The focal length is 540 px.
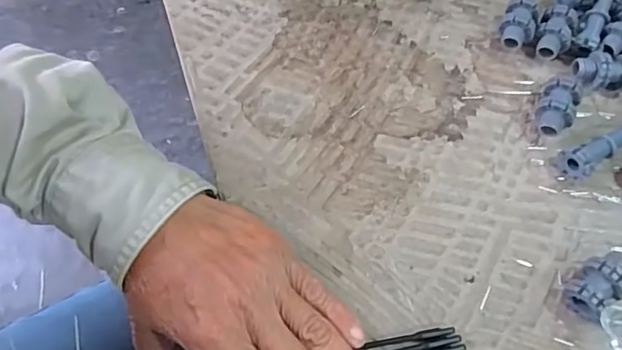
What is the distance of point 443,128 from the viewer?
1.118 ft

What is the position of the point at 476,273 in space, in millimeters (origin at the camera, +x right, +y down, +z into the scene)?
(92, 54, 304)

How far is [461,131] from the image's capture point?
34.1cm

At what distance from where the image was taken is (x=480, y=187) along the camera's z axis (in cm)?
32.5

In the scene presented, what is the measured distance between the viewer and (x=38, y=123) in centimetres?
26.4

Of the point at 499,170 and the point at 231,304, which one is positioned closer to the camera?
the point at 231,304

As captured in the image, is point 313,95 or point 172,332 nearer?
point 172,332

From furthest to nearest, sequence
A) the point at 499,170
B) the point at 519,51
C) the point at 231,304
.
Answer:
the point at 519,51
the point at 499,170
the point at 231,304

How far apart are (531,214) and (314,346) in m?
0.150

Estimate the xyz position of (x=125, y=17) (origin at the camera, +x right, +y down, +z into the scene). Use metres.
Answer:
(-0.454, -0.386, 1.287)

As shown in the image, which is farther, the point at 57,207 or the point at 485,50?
the point at 485,50

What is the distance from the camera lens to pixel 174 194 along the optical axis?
278 millimetres

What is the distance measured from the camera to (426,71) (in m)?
0.360

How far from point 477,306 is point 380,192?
8.1 cm

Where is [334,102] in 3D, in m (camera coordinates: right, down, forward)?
(0.016, -0.048, 0.346)

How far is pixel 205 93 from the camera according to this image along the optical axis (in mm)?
345

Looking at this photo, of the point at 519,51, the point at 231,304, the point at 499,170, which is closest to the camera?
the point at 231,304

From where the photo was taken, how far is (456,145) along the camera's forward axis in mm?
337

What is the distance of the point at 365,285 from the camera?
0.300 metres

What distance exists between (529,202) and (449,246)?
0.194 feet

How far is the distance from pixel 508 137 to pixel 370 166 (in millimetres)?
92

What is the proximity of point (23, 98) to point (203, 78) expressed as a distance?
11.4 centimetres

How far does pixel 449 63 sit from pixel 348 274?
162mm
